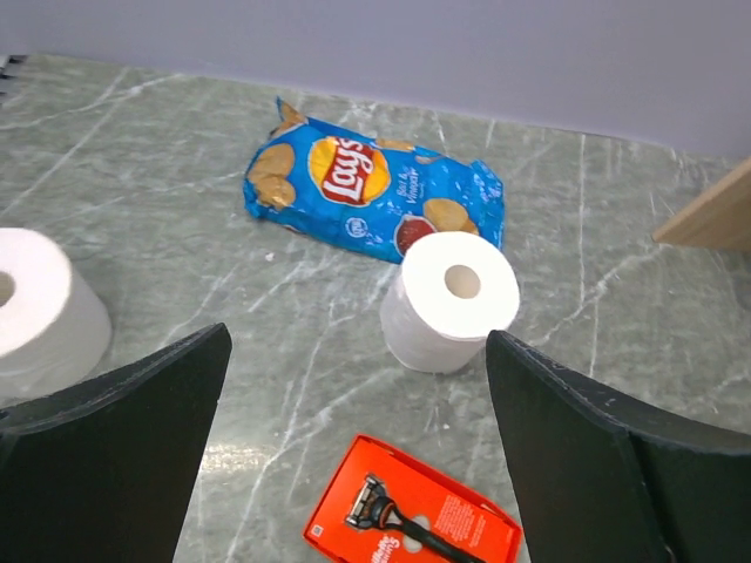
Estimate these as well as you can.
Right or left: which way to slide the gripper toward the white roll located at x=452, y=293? right
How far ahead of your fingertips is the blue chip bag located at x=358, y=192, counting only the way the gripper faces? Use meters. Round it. 0.33 meters
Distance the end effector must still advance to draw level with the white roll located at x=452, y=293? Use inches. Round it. 7 inches
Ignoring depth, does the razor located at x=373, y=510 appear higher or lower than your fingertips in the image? lower
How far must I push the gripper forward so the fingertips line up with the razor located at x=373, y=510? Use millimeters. 19 millimeters
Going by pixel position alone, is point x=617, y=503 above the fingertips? no
